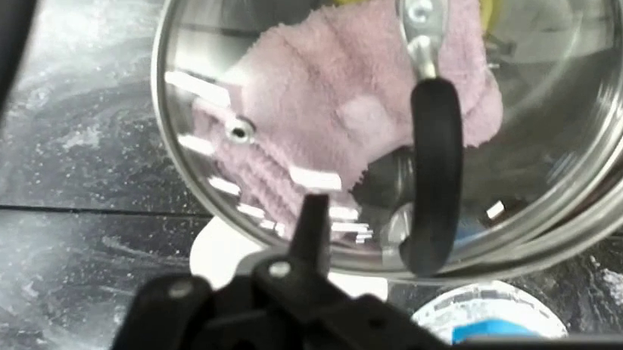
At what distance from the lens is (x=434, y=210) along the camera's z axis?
14.2 centimetres

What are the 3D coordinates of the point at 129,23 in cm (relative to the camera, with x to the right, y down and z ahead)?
(-9.7, -8.2, 30.8)

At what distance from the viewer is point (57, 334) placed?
50.9 centimetres

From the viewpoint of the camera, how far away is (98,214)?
40.6 cm

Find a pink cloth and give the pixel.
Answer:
(339, 82)

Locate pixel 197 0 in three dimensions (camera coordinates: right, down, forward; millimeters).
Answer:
(-34, -54, 173)

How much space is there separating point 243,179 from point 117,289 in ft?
0.965

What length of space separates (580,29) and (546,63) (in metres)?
0.023

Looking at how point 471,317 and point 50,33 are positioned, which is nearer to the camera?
point 50,33

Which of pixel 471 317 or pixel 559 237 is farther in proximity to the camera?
pixel 471 317

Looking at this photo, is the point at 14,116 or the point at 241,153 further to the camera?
the point at 14,116

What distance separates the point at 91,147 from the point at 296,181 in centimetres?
21.5

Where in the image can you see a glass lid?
[536,128]

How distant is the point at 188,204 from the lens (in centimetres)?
38.3

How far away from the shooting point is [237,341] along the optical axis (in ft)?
0.382

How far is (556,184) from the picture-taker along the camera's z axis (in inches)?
8.84

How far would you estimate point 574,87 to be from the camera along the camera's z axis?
0.260 meters

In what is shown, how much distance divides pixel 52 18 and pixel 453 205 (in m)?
0.264

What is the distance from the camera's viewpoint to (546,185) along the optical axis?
0.760 ft
